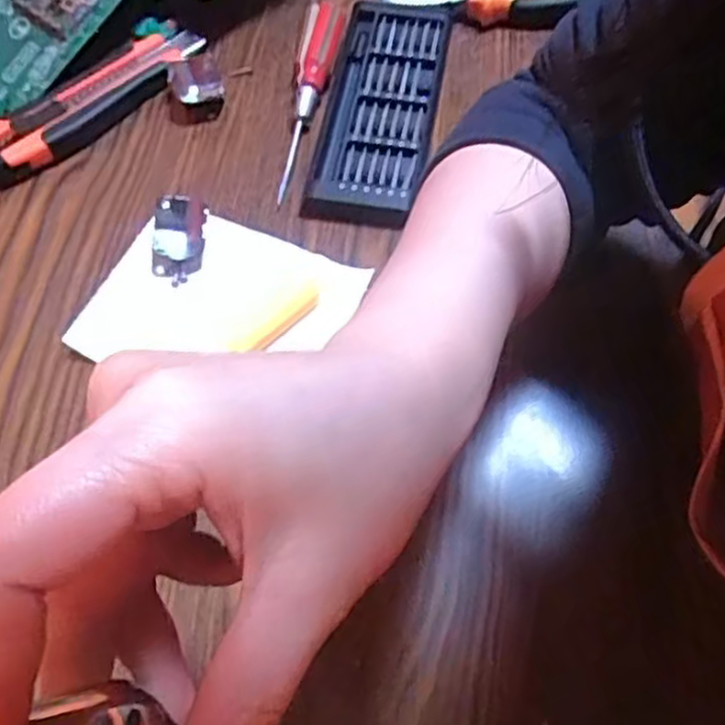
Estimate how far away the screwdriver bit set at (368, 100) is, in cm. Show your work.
Opposite edges: (407, 7), (355, 223)
True size across the line of sight ≈ 13.8 cm
Size in pixels = sqrt((407 - 355)^2 + (223 - 7)^2) = 222 px
Focal length ≈ 740 px
Distance = focal length * true size / size in pixels = 740 * 13.8 / 222 = 46.0 cm
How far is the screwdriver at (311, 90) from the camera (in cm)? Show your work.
Opposite edges: (334, 4), (276, 204)
True size across the line of sight ≈ 12.9 cm
Size in pixels = sqrt((334 - 276)^2 + (204 - 4)^2) = 208 px
Distance = focal length * true size / size in pixels = 740 * 12.9 / 208 = 45.9 cm
